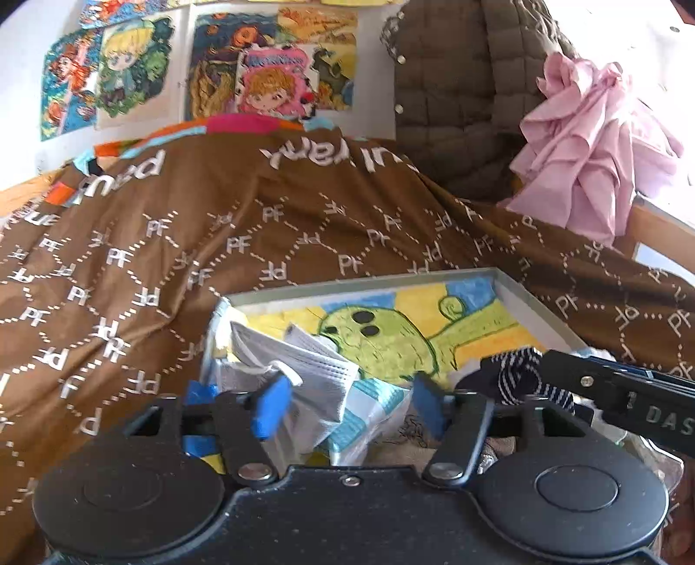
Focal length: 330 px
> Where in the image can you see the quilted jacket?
[456, 100]
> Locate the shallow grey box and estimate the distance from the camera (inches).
[360, 285], 15.2 inches
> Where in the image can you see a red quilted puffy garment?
This photo doesn't show any red quilted puffy garment.
